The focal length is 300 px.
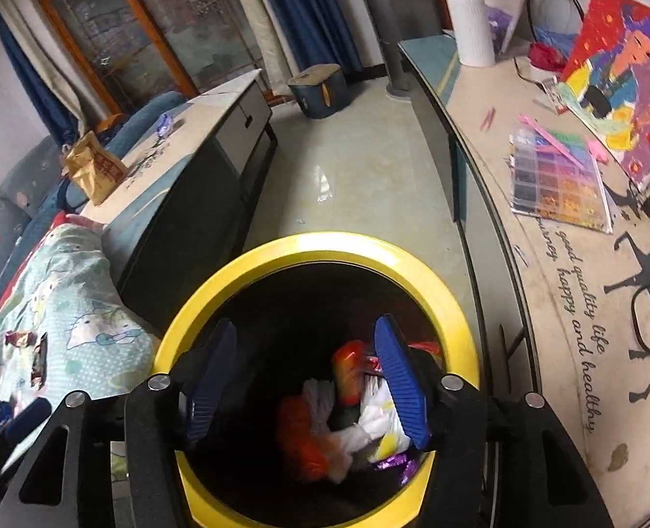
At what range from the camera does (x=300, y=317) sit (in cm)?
33.0

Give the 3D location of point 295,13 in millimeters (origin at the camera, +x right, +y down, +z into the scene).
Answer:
(-133, -1429, 1265)

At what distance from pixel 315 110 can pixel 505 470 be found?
5.544 feet

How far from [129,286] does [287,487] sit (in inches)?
20.28

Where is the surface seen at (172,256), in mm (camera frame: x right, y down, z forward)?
(-390, -17, 699)

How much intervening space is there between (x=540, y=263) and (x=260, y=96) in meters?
1.446

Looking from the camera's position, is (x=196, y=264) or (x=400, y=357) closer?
(x=400, y=357)

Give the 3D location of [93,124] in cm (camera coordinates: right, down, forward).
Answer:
(-204.4, -124.1, 186.4)

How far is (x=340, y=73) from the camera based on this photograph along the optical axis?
1.408 meters

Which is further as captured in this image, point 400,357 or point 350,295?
point 350,295

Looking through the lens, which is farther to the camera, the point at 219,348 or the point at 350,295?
the point at 350,295

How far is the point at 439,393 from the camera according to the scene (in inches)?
2.99

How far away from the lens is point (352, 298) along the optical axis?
29.5 centimetres

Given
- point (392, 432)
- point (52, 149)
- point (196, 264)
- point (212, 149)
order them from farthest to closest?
point (52, 149)
point (212, 149)
point (196, 264)
point (392, 432)

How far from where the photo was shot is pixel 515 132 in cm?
37.8

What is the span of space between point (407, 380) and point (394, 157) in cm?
116.6

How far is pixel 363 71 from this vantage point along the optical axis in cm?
161.5

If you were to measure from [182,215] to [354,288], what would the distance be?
0.637 metres

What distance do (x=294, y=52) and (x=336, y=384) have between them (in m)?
1.804

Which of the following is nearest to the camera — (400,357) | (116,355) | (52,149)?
(400,357)

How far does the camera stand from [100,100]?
183.0cm

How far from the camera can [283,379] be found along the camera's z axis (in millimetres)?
378

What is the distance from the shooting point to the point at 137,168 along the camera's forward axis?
930 millimetres
